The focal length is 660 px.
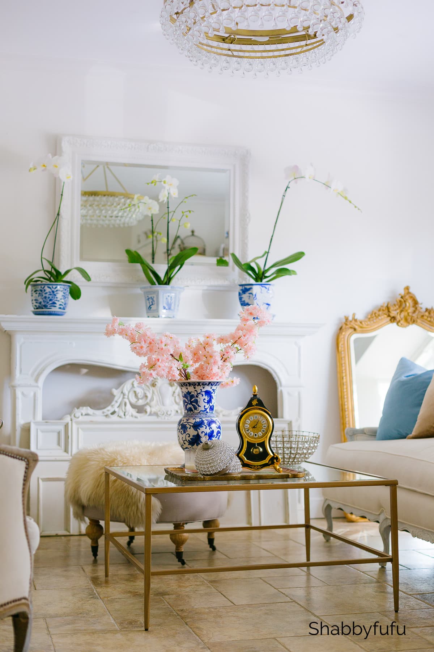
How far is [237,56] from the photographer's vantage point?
9.48ft

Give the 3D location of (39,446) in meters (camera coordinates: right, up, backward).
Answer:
(-0.96, -0.65, -3.59)

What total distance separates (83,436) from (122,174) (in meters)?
1.56

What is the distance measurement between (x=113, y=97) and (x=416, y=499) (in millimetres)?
2876

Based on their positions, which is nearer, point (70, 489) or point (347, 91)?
point (70, 489)

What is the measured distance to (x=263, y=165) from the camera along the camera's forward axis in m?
4.18

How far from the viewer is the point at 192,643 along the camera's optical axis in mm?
1944

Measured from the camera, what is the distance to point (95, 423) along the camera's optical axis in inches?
146

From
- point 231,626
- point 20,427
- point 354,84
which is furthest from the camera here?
point 354,84

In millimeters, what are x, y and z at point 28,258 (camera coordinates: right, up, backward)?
(-1086, 391, -3824)

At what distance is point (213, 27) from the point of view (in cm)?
267

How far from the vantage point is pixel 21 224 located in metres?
3.84

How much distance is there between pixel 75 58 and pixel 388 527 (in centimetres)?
309

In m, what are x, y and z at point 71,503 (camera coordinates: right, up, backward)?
(-0.66, -0.81, -3.02)

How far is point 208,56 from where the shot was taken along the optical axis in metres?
2.88

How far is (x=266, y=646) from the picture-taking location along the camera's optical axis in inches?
75.1

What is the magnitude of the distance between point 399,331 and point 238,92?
1832 mm

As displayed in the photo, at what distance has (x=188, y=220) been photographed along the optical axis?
13.2ft

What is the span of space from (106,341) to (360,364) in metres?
1.59

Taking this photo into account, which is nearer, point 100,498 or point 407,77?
point 100,498

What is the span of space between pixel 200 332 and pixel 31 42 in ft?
6.19

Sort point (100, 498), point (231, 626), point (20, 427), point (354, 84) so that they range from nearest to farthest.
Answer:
point (231, 626) < point (100, 498) < point (20, 427) < point (354, 84)
